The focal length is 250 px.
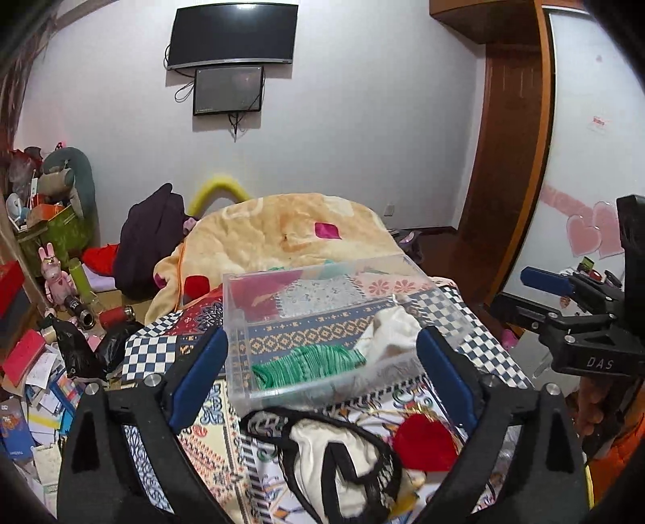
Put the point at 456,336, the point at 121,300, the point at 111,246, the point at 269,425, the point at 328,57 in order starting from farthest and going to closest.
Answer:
the point at 328,57 → the point at 111,246 → the point at 121,300 → the point at 456,336 → the point at 269,425

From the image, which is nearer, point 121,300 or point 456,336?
point 456,336

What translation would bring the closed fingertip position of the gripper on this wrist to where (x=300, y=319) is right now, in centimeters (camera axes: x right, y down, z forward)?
(-3.2, 4.7, 20.6)

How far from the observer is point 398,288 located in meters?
0.378

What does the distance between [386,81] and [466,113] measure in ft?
2.995

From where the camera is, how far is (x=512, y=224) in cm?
158.8

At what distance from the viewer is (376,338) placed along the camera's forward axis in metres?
0.241

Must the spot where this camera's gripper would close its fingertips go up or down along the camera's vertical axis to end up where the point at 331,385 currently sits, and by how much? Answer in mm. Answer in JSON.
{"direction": "down", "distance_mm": 72}

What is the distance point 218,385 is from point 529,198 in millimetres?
1505

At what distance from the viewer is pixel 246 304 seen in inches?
12.29

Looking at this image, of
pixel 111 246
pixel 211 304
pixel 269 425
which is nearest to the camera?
pixel 269 425

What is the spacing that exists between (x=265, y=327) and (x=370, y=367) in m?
0.168

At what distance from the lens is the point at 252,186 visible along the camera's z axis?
1.494 metres

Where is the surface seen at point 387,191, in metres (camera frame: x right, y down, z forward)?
(0.509, -0.545, 1.867)

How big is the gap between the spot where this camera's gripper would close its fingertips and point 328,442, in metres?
0.124

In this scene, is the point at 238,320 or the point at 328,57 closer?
the point at 238,320

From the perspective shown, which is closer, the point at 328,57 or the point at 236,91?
the point at 236,91

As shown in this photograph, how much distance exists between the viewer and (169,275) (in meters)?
0.580

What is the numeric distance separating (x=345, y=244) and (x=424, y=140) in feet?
5.014

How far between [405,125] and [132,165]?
1.921 m

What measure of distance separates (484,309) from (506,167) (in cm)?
122.5

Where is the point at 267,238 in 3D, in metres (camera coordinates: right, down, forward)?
(-0.176, -0.067, 0.769)

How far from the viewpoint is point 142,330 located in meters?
0.307

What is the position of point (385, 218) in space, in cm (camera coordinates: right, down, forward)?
(52.3, -34.9, 200.5)

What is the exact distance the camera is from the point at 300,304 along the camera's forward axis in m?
0.339

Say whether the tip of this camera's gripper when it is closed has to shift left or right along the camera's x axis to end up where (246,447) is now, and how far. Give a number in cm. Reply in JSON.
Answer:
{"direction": "left", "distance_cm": 7.5}

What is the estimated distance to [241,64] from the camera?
1018 mm
